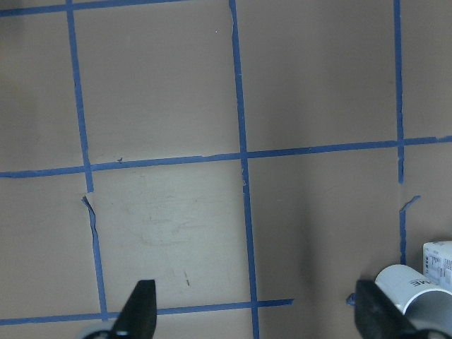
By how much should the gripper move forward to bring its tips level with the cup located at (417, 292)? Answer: 25.9cm
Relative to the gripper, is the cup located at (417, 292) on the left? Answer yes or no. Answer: no
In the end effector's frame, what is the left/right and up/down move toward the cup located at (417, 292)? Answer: right 23.5cm; down 13.3cm
